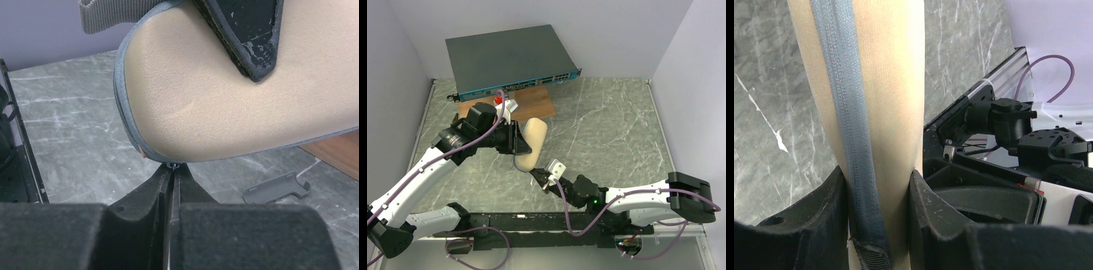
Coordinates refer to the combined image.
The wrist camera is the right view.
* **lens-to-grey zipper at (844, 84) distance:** 9.4 centimeters
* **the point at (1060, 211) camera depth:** 19.5 centimeters
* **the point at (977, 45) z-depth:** 60.1 centimeters
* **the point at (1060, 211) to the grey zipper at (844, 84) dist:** 17.9 centimeters
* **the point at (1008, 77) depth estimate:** 69.3 centimeters
